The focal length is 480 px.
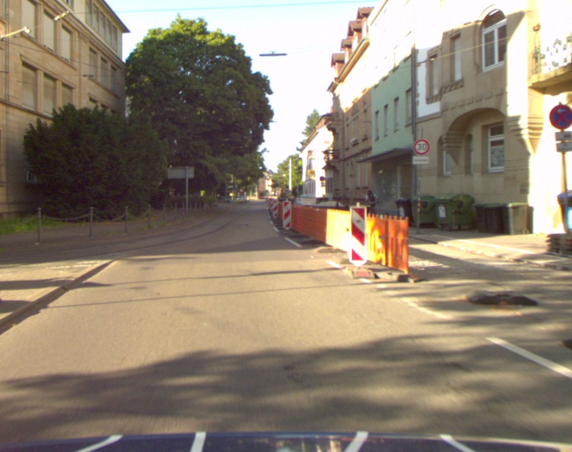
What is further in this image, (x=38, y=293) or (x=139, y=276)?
(x=139, y=276)

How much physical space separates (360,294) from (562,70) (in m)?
11.8

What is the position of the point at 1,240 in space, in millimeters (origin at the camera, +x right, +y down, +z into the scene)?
(-9681, 539, 14795)

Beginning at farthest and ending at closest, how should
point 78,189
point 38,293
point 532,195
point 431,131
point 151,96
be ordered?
point 151,96 → point 431,131 → point 78,189 → point 532,195 → point 38,293

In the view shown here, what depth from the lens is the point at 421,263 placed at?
13.9m

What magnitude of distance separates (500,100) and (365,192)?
62.1ft

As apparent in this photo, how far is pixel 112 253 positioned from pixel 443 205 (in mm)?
15134

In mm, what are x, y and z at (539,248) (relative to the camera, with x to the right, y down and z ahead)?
(7679, 620, 16765)

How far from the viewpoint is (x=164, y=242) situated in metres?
16.7

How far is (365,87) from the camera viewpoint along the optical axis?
118 ft

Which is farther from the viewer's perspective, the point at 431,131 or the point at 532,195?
the point at 431,131

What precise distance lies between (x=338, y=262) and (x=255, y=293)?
182 inches

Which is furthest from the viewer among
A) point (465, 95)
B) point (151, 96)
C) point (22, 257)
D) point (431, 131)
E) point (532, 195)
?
point (151, 96)

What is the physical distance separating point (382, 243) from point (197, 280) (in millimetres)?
3974

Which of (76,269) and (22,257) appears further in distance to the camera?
(22,257)

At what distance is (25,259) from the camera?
1190cm

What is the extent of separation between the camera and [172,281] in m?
8.58

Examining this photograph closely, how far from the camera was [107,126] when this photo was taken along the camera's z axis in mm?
22504

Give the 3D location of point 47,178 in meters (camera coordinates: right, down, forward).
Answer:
(-11.51, -2.26, 21.18)

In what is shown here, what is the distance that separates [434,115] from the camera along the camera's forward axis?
23.1 meters

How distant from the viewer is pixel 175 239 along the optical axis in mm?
17848

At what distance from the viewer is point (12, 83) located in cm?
2149

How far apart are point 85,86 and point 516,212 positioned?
27.1 m
